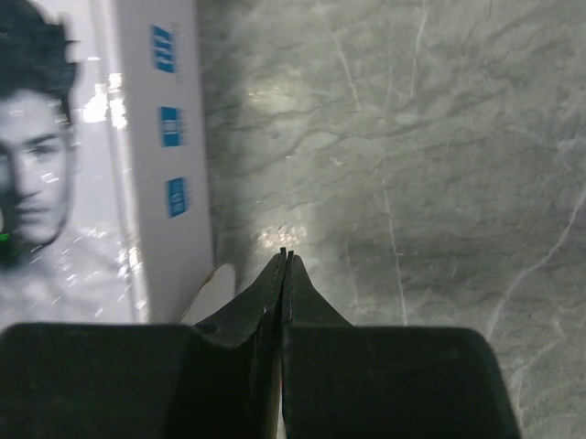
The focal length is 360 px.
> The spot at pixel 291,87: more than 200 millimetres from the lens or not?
No.
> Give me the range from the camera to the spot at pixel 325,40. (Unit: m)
0.158 metres.
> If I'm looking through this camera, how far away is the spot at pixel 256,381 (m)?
0.056 metres.
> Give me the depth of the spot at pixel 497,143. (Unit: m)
0.153 metres.
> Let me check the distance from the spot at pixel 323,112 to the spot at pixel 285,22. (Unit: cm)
4.3 centimetres.
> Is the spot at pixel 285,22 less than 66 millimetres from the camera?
No.
